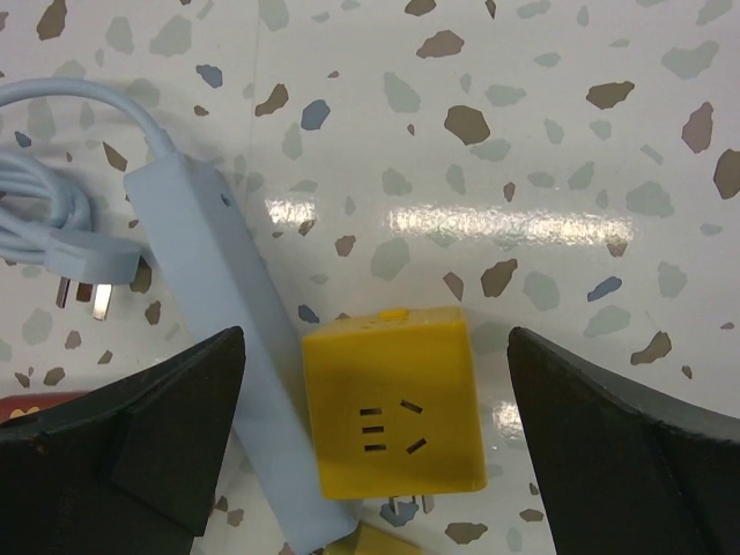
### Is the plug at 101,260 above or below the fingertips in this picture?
above

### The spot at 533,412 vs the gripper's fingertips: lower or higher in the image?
lower

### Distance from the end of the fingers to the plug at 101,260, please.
0.127 m

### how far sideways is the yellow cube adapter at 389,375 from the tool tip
right by 0.005 m

